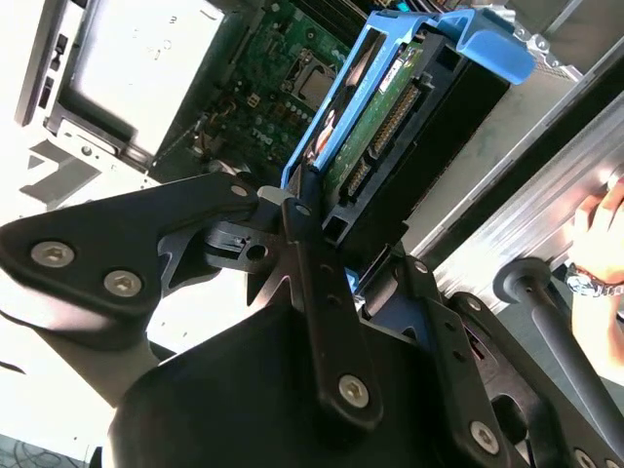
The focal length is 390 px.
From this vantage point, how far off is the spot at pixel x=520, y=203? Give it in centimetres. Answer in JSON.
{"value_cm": 50.5}

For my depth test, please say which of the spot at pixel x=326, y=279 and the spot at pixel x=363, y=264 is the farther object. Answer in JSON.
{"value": "spot at pixel x=363, y=264"}

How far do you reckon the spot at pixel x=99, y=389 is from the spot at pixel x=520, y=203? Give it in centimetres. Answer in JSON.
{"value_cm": 54.4}

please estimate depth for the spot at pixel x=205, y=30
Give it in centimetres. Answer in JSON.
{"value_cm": 27.0}

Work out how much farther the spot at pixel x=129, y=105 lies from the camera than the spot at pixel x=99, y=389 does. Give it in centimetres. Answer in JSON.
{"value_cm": 23.7}

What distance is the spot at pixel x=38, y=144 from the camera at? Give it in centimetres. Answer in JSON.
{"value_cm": 45.3}

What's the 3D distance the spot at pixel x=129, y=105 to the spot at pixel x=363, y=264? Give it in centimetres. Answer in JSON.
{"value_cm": 25.5}

